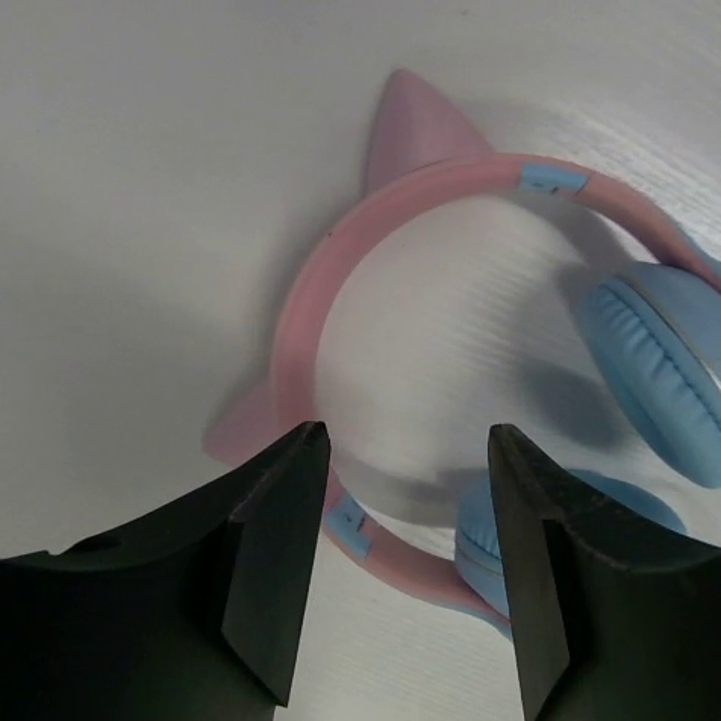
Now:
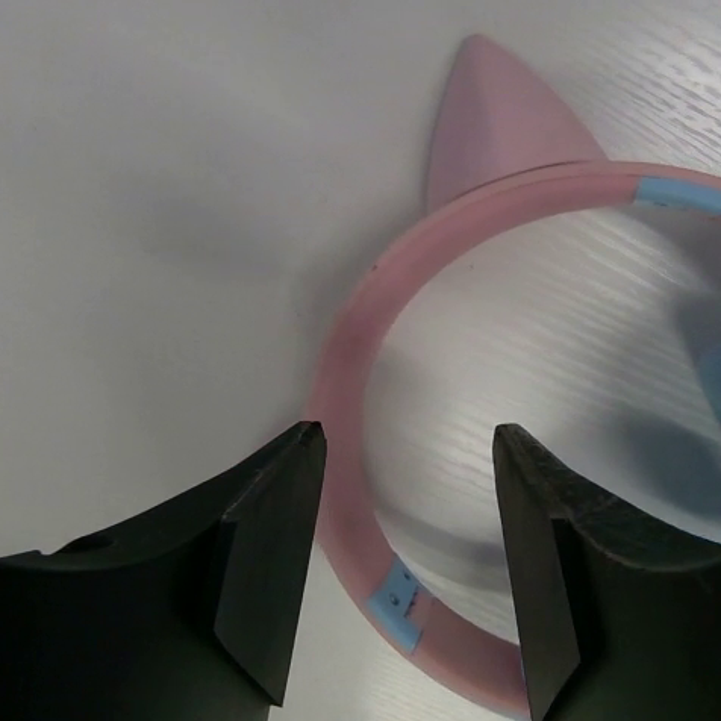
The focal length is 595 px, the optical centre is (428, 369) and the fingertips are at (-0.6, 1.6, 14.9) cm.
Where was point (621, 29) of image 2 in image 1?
[505, 71]
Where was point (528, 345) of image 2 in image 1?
[446, 306]
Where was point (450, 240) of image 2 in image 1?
[384, 213]
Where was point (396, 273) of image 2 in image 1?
[346, 241]
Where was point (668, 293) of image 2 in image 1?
[547, 261]
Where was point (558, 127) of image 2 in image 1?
[462, 132]
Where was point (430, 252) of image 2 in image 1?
[369, 222]
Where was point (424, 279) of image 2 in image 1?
[368, 248]
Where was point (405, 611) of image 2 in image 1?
[357, 527]
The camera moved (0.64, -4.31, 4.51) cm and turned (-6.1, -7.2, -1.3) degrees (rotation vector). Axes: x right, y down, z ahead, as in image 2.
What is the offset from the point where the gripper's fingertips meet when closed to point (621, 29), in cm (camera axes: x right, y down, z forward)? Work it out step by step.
Same point in image 1: (505, 71)
Lens distortion: small
Corrected for the turn = (505, 71) rotated by (6.1, 7.2, 1.3) degrees = (598, -20)
Disparity in y = -20 - 29 = -49 px
Pixels from centre = -20 - 369 = -389 px
Depth = (focal length × move down - pixels from centre × move ahead) / disparity = (595 × (-4.31) - (-389) × 4.51) / (-49) = (-2564.45 - (-1754.39)) / (-49) = -810.06 / (-49) = 16.5 cm
Right of the camera = (x - centre x) × depth / focal length = (621 - 428) × 16.5 / 595 = 5.4 cm
Down from the camera = (y - centre y) × depth / focal length = (29 - 369) × 16.5 / 595 = -9.4 cm
Offset = (right, down, depth) - fingertips = (5.4, -9.4, 16.5) - (-0.6, 1.6, 14.9) = (6.0, -11.0, 1.6) cm
Would the fingertips close on that exact spot? no
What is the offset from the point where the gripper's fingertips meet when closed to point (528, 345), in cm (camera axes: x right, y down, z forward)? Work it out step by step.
Same point in image 1: (446, 306)
Lens distortion: small
Corrected for the turn = (446, 306) rotated by (6.1, 7.2, 1.3) degrees = (525, 241)
Disparity in y = 241 - 345 = -104 px
Pixels from centre = 241 - 369 = -128 px
Depth = (focal length × move down - pixels from centre × move ahead) / disparity = (595 × (-4.31) - (-128) × 4.51) / (-104) = (-2564.45 - (-577.28)) / (-104) = -1987.17 / (-104) = 19.1 cm
Right of the camera = (x - centre x) × depth / focal length = (528 - 428) × 19.1 / 595 = 3.2 cm
Down from the camera = (y - centre y) × depth / focal length = (345 - 369) × 19.1 / 595 = -0.8 cm
Offset = (right, down, depth) - fingertips = (3.2, -0.8, 19.1) - (-0.6, 1.6, 14.9) = (3.8, -2.4, 4.2) cm
Would the fingertips close on that exact spot? no
